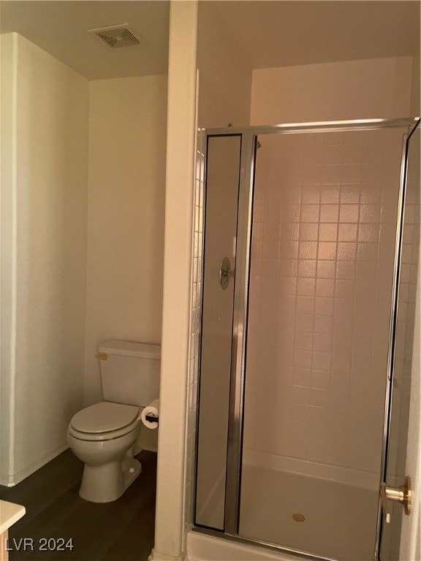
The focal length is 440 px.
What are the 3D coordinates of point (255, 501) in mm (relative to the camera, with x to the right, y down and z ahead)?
(246, 1210, 2416)

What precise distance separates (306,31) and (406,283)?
137 cm

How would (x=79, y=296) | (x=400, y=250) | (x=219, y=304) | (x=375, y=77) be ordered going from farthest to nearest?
(x=79, y=296), (x=375, y=77), (x=219, y=304), (x=400, y=250)

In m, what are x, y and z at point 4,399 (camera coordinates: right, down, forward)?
(-1.13, 0.65, 2.42)

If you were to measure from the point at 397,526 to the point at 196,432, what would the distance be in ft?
3.39

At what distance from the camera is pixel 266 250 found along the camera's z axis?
275 cm

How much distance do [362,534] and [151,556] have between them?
3.50 ft

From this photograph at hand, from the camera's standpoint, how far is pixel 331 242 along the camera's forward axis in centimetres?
261

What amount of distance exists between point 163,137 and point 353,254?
1370mm

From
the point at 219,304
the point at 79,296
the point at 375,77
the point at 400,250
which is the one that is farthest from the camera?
the point at 79,296

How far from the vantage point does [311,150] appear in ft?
8.58

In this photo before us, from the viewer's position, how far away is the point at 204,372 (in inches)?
79.4

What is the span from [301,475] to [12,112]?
266 centimetres

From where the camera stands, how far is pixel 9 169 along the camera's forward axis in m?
2.35

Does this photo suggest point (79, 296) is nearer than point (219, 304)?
No

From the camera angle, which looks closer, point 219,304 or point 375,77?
point 219,304

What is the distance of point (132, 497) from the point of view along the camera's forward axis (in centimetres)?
241

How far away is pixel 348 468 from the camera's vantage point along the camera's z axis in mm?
2648

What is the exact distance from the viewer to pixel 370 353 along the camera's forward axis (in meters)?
2.57

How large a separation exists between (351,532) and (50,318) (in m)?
2.04

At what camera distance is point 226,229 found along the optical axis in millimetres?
2031

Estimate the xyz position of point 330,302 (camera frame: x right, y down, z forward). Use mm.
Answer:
(717, 133, 2633)

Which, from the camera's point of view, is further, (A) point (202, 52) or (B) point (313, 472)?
(B) point (313, 472)
